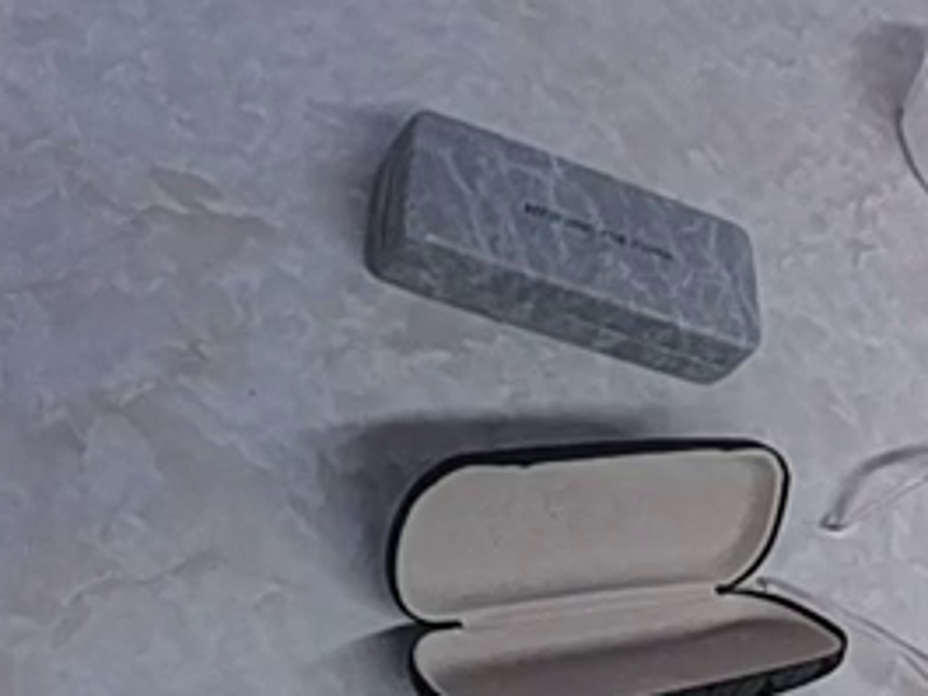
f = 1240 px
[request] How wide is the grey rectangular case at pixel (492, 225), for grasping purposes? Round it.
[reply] 7 cm.
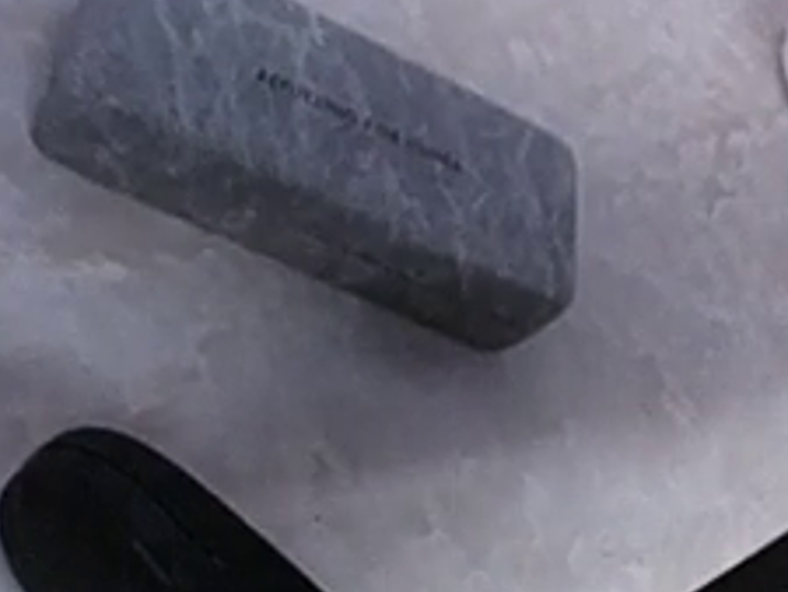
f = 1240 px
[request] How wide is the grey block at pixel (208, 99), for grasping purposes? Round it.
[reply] 7 cm.
